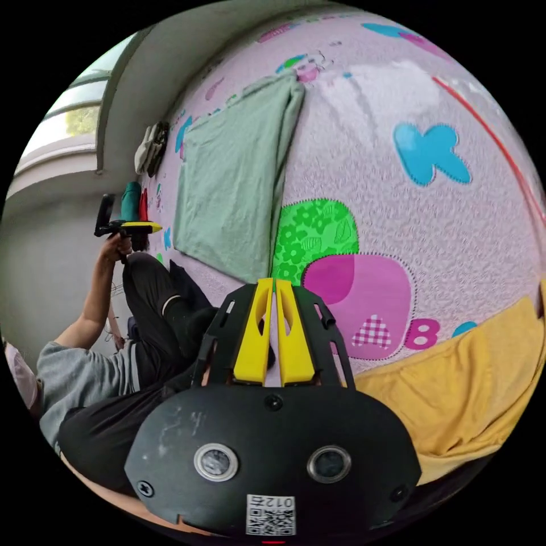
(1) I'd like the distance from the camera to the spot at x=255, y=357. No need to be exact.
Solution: around 6 centimeters
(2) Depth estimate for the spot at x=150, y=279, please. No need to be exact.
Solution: around 44 centimeters
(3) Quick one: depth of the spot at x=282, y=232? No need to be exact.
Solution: around 22 centimeters
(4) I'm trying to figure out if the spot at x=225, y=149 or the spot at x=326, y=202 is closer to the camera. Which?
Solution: the spot at x=326, y=202
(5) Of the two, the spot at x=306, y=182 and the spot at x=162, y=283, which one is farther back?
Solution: the spot at x=162, y=283
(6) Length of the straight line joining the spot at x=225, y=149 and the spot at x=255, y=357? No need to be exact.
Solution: around 35 centimeters
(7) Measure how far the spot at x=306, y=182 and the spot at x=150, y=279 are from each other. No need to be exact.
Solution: around 54 centimeters
